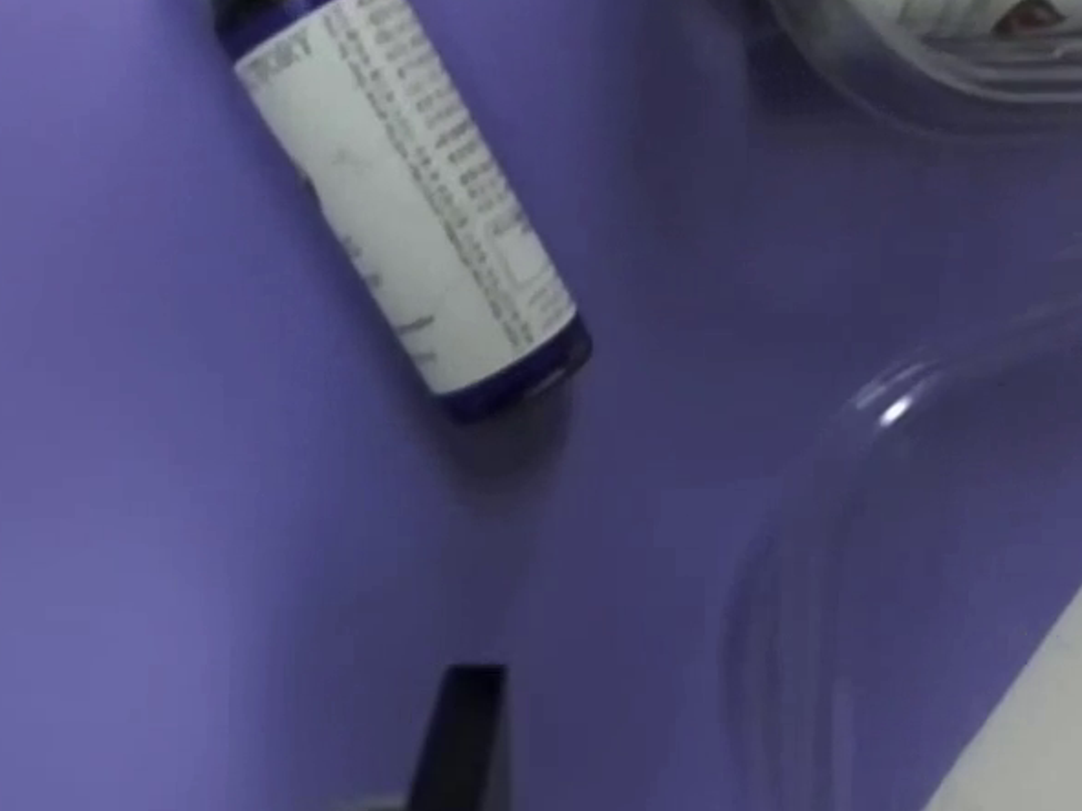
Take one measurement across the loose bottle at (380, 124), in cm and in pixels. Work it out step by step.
Actual size ≈ 2.3 cm
Edge pixels: (296, 172), (455, 84)
Apparent size = √((455 - 296)² + (172 - 84)²) = 182 px
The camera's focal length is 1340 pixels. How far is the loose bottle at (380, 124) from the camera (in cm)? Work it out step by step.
Distance from the camera = focal length × actual size / apparent size = 1340 × 2.3 / 182 = 16.9 cm
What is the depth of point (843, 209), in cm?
22.5
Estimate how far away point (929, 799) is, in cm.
25.4
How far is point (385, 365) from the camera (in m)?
0.197
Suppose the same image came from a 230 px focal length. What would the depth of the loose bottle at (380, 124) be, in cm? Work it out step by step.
Distance from the camera = focal length × actual size / apparent size = 230 × 2.3 / 182 = 2.9 cm
